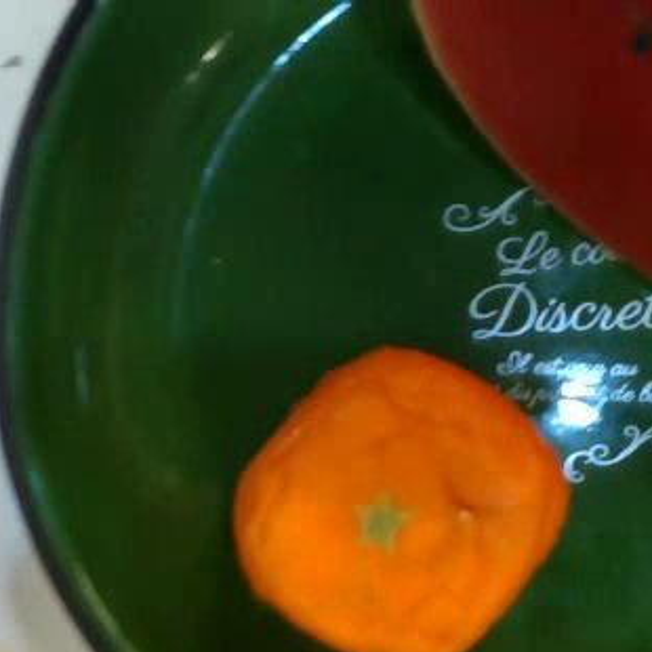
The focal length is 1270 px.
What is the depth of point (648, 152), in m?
0.228
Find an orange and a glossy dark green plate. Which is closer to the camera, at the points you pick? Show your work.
Orange: pixel (400, 510), depth ≈ 23.0 cm
Glossy dark green plate: pixel (255, 198), depth ≈ 27.1 cm
Compare the depths: 23.0 < 27.1
Answer: orange
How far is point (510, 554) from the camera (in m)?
0.229
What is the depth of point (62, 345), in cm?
26.4
